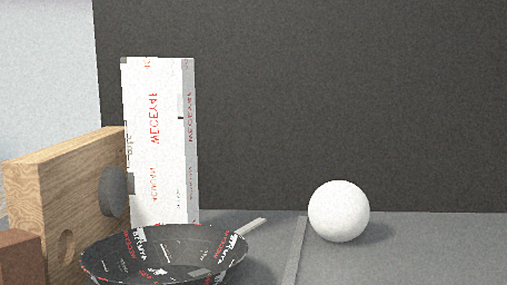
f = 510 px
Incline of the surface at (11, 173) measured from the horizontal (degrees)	90
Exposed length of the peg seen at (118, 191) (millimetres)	10
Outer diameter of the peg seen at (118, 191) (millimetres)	50
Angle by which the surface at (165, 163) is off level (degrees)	90
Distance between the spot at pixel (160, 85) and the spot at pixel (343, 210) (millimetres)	216
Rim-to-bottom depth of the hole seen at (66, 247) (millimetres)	7
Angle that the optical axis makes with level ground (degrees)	10
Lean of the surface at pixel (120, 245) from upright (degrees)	34
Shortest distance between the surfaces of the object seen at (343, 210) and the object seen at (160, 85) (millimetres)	116
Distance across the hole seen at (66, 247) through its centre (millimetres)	31
